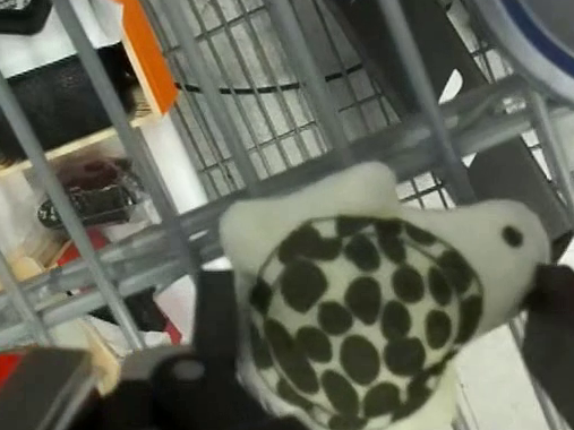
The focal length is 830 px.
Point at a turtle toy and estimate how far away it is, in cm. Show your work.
Position in the image: (376, 282)
Edges: (349, 167), (433, 429)
Span in pixels = √((433 - 349)² + (429 - 167)²) = 275 px
True span ≈ 5.2 cm
Distance from the camera = focal length × true span / span in pixels = 830 × 5.2 / 275 = 15.7 cm
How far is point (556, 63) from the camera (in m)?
0.169
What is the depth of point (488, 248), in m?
0.161
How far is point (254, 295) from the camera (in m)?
0.157
